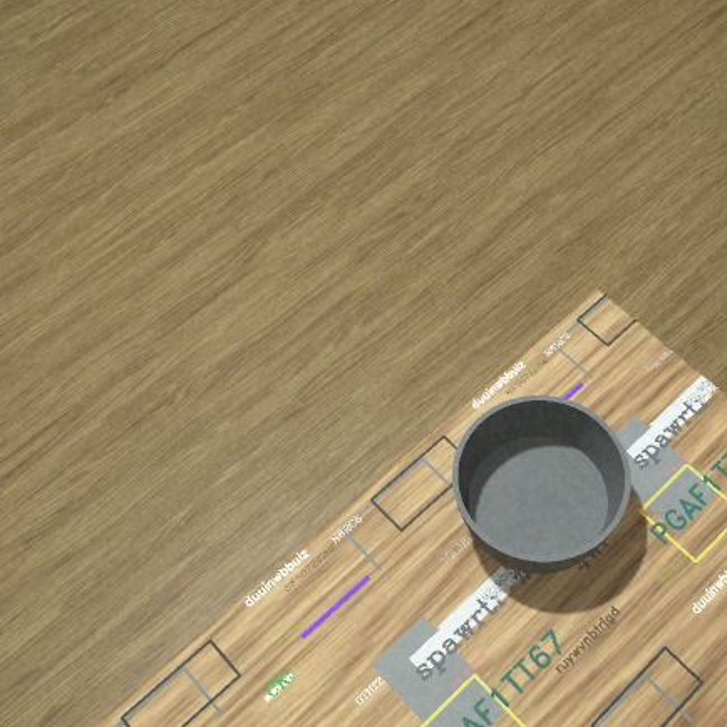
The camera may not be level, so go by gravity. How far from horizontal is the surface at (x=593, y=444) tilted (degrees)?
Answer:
approx. 80 deg
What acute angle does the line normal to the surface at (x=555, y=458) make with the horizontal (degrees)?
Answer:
approx. 90 deg
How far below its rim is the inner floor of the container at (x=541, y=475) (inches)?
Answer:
approx. 1.4 in
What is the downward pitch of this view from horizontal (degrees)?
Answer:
approx. 61 deg
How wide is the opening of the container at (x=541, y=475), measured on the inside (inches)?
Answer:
approx. 3.6 in
